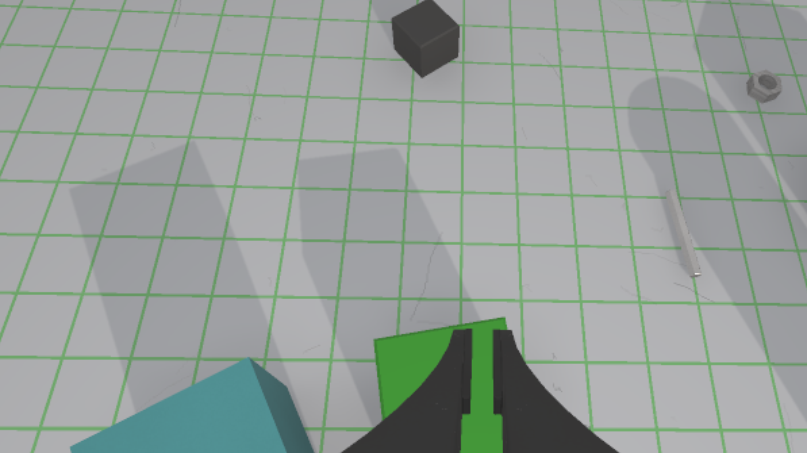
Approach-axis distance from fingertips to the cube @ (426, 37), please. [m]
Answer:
It's 0.208 m.
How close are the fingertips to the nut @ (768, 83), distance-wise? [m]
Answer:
About 0.285 m.
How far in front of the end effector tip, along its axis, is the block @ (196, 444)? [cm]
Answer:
3.1 cm along the approach axis.
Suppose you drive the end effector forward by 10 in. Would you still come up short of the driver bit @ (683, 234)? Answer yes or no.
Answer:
no
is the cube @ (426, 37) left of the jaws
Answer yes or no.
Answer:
yes
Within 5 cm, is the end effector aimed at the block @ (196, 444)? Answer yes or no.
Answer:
no
